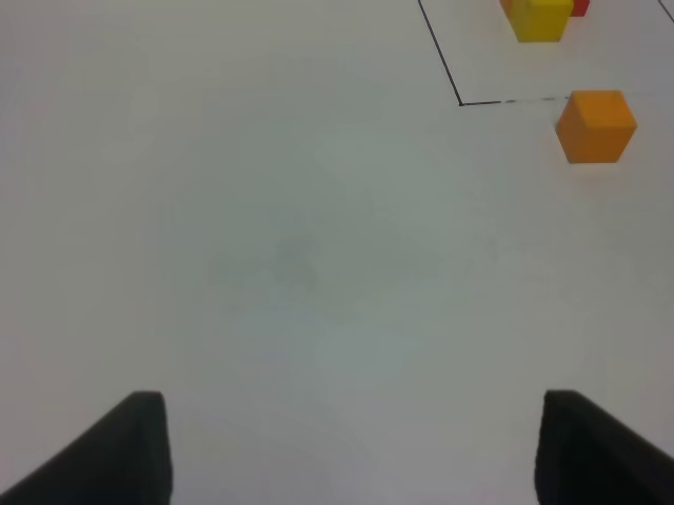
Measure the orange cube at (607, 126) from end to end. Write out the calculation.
Real size: about 6.0 cm
Edges: (557, 126), (636, 126)
Size in the image = 636 - 557 = 79 px
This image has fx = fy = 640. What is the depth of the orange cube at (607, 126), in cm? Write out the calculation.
Depth = focal length * real size / size in the image = 640 * 6.0 / 79 = 48.6 cm
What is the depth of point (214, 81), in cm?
54.8
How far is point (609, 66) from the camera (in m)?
0.581
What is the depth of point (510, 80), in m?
0.565
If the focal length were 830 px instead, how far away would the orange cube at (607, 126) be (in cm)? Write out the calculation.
Depth = focal length * real size / size in the image = 830 * 6.0 / 79 = 63.0 cm
